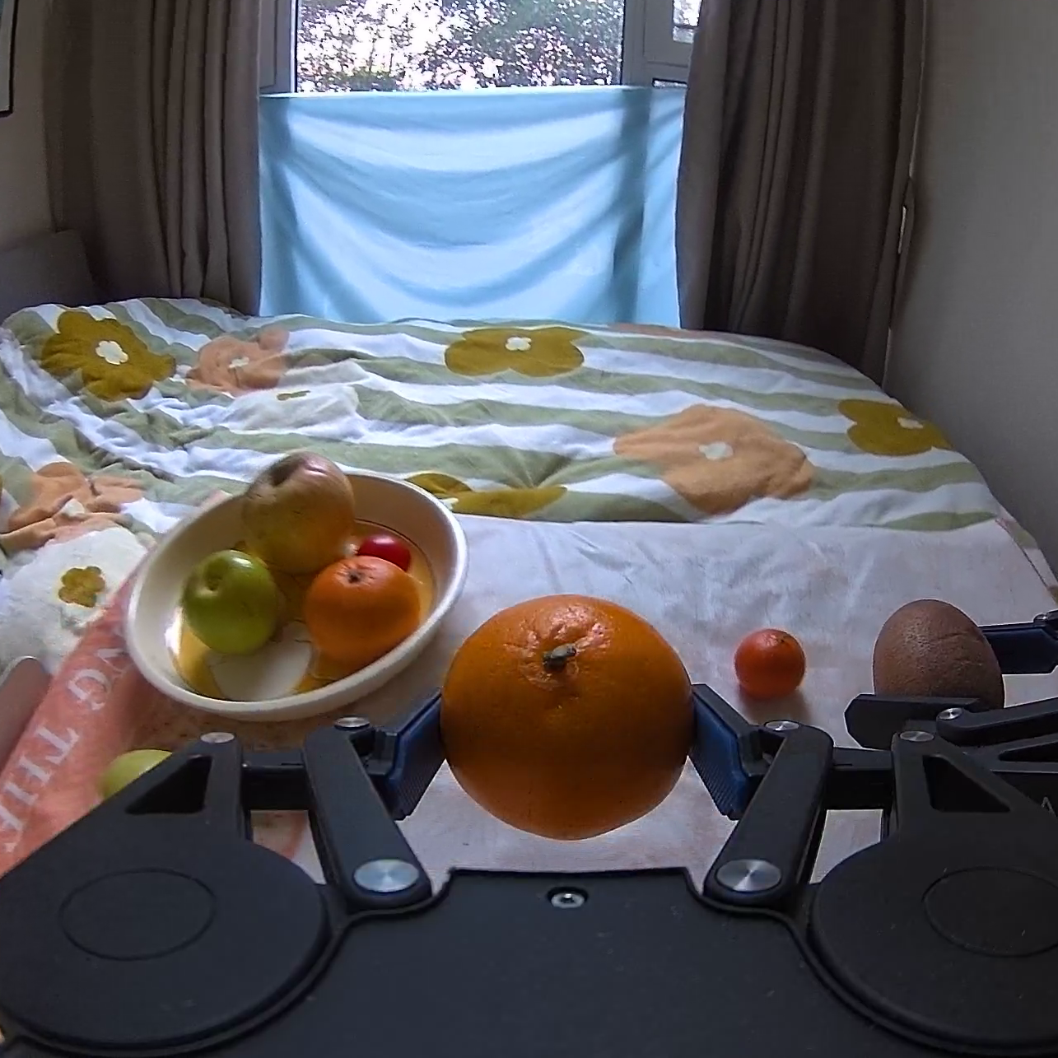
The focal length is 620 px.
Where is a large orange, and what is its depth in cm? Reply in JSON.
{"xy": [569, 714], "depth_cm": 11.7}
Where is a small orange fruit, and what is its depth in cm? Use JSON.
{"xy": [770, 658], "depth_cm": 28.8}
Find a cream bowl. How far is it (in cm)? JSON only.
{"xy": [395, 505], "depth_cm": 37.7}
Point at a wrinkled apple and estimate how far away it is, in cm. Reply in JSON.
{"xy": [299, 505], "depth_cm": 31.2}
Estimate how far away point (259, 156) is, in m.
1.19
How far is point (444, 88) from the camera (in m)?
1.18
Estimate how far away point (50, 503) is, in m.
0.70
